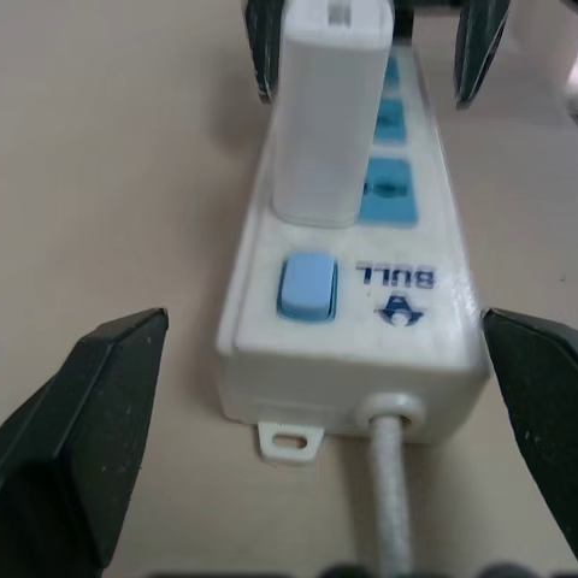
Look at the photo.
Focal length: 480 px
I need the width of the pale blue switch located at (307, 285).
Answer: Maybe 1.2 centimetres.
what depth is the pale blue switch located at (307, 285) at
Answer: I'd estimate 10.3 centimetres.
